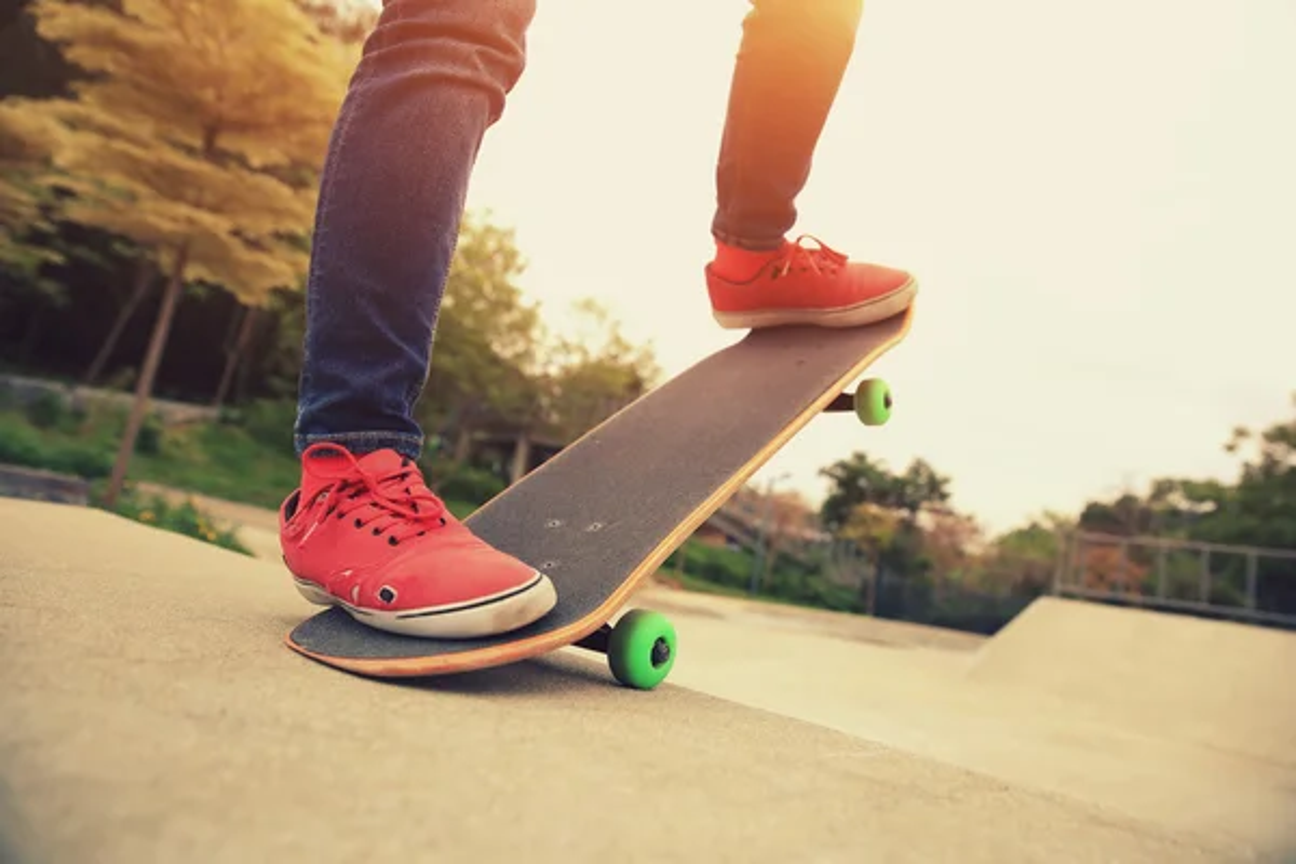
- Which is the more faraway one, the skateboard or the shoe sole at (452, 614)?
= skateboard
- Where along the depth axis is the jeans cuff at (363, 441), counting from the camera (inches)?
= 37.7
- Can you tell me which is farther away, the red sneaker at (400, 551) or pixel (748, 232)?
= pixel (748, 232)
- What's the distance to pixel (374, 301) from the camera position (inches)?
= 36.9
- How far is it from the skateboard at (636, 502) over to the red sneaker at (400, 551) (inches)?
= 12.7
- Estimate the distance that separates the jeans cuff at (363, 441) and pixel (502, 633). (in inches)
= 8.1
